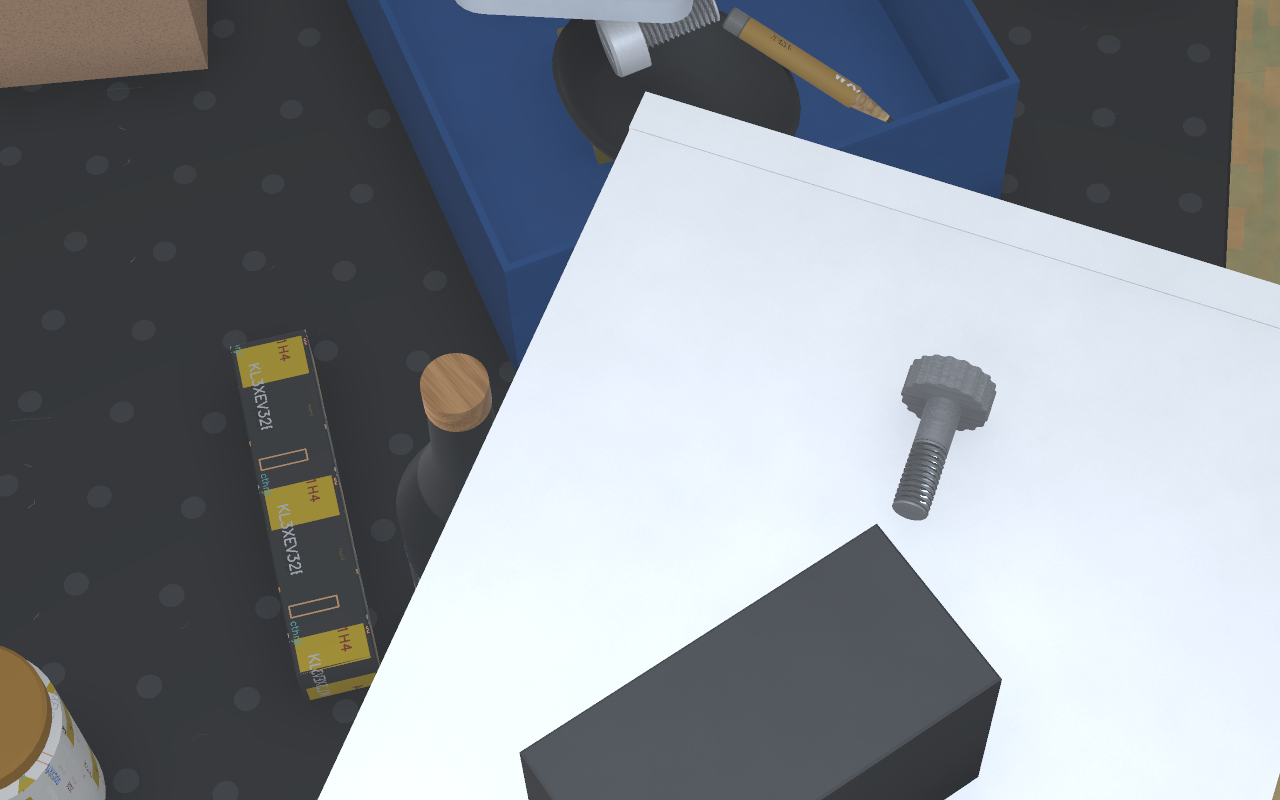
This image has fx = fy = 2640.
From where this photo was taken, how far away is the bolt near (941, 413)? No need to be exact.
0.8 meters
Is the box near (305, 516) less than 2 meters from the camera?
Yes
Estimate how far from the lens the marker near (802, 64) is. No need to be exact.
1.5 meters
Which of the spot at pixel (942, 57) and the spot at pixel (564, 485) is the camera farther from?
The spot at pixel (942, 57)
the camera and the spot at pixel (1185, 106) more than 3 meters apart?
No
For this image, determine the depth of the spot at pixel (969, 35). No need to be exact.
1.5 meters
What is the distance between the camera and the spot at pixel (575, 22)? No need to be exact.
1.5 meters
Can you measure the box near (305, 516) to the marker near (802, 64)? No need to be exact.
0.4 meters
